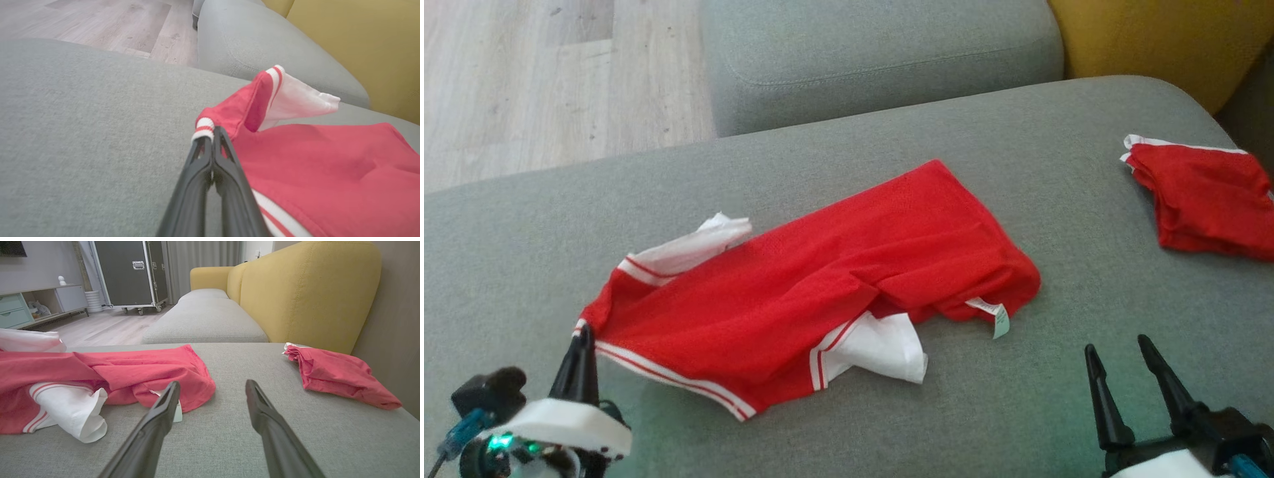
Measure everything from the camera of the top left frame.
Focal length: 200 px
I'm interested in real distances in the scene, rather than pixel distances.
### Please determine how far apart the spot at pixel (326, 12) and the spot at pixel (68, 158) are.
~132.1 cm.

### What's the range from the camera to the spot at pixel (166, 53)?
~121.7 cm.

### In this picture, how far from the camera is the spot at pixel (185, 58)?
~124.5 cm.

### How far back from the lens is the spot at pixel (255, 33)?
~72.9 cm.

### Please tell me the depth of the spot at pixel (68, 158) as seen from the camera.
~16.9 cm.

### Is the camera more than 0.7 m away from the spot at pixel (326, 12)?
Yep.

